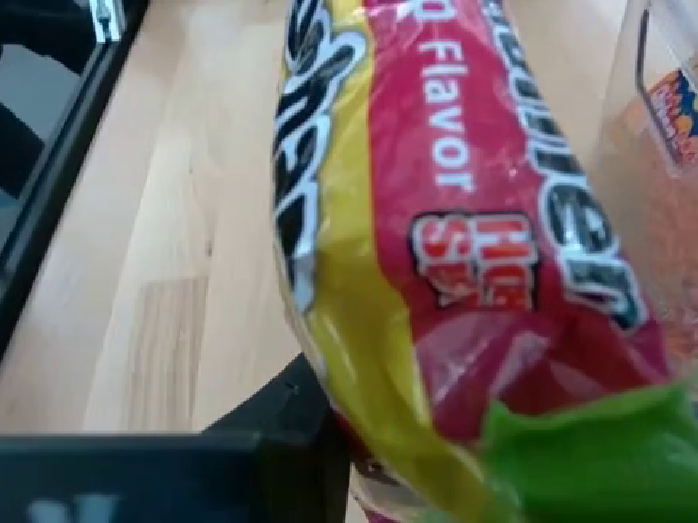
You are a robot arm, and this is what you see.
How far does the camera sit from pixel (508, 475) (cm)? I'd estimate 5.1 cm.
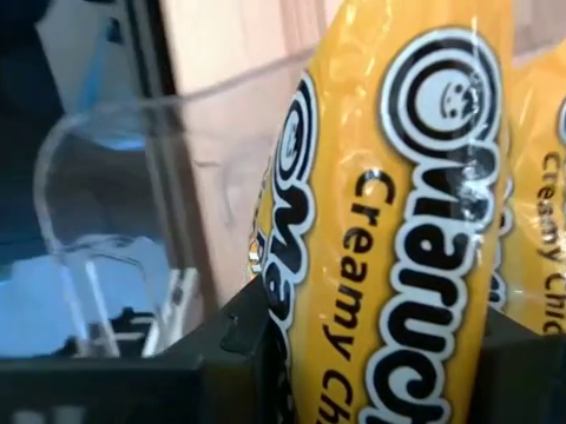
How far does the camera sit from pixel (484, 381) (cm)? I'd estimate 5.6 cm.
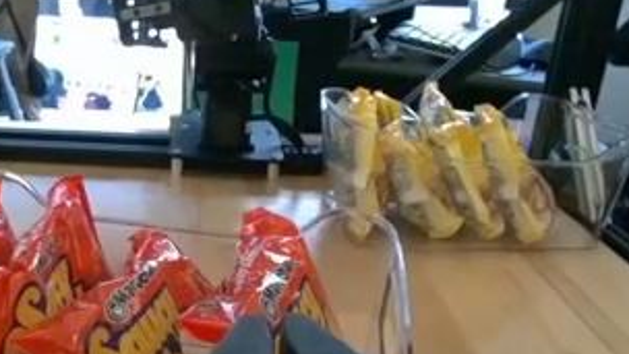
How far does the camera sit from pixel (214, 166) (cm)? I'd estimate 73.8 cm.
